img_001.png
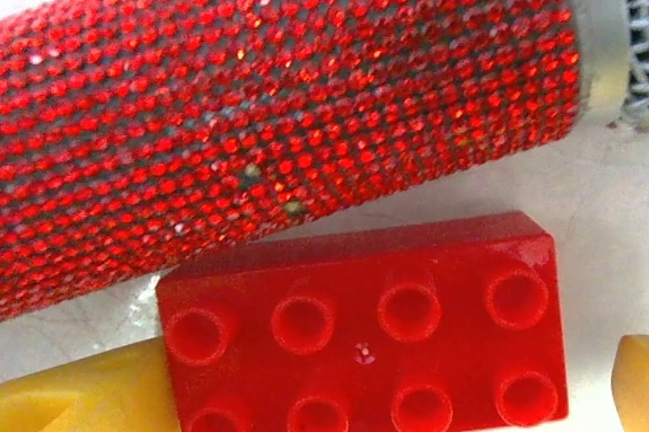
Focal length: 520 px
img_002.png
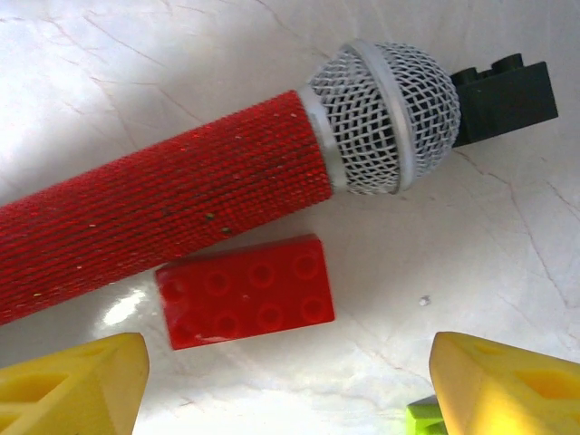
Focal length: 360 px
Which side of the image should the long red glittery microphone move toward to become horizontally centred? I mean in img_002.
right
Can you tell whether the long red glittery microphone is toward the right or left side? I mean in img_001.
right
